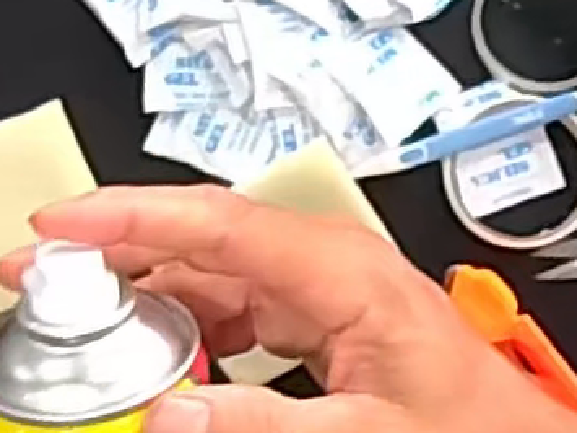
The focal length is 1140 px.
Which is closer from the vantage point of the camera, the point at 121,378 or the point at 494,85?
the point at 121,378

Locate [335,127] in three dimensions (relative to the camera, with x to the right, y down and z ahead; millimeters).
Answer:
(27, -51, 649)

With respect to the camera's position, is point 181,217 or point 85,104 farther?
point 85,104

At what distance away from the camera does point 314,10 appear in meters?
0.650

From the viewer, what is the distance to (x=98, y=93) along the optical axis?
66.5 cm

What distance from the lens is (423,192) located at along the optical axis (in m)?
0.654

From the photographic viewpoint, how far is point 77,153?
2.154 ft

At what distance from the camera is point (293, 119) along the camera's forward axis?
65.8cm

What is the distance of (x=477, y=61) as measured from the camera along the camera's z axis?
66.9 cm

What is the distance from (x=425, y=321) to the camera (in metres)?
0.321

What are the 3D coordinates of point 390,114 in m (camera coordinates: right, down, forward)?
(0.059, -0.059, 0.655)

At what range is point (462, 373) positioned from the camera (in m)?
0.330

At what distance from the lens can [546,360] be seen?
587mm

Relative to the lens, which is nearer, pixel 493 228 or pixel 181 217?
pixel 181 217

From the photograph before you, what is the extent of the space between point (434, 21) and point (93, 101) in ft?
0.675

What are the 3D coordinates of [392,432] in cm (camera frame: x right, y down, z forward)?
(2.8, 5.8, 31.1)

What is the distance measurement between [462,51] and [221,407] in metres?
0.424

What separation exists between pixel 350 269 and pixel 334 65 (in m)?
0.353

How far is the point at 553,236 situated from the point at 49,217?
0.410 meters

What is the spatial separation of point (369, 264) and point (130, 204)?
0.221 ft

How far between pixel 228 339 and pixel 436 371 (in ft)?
0.284
